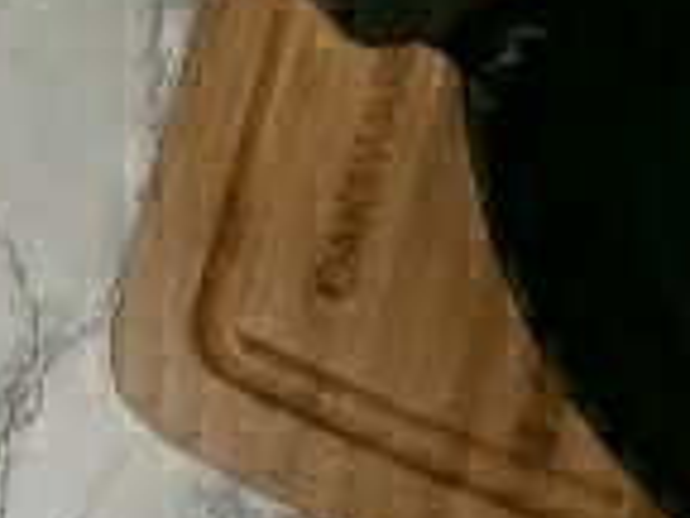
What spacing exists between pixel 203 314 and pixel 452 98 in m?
0.060

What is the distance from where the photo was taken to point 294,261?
0.268 meters

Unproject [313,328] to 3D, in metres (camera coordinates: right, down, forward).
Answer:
(-0.006, 0.012, 0.265)

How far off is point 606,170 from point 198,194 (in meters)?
0.087

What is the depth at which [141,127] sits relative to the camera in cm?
30.4

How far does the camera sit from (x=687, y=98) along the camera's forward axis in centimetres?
22.8

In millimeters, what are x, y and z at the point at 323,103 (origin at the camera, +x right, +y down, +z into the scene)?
(-4, -28, 273)

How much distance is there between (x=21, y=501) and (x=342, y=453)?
0.076 meters

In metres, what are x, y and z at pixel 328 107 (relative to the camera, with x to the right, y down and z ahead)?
(-0.003, -0.027, 0.272)

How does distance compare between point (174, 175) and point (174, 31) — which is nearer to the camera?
point (174, 175)

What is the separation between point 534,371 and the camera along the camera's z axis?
0.253m

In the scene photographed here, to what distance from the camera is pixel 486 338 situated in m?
0.256

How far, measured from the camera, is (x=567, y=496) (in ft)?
0.809

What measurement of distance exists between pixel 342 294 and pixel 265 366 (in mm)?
19

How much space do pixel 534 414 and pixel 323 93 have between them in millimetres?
71

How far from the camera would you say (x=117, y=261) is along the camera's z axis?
11.82 inches

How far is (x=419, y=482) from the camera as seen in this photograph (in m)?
0.254

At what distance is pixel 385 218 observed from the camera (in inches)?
10.43

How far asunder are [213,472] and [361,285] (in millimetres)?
52
